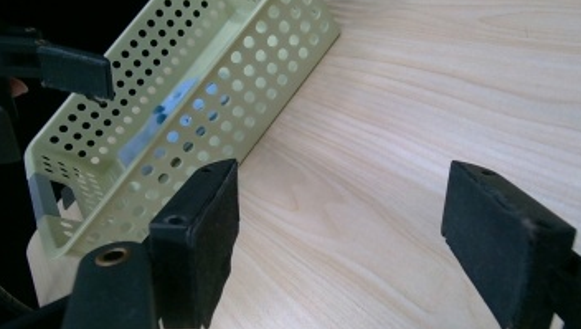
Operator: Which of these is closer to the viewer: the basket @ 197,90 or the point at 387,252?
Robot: the point at 387,252
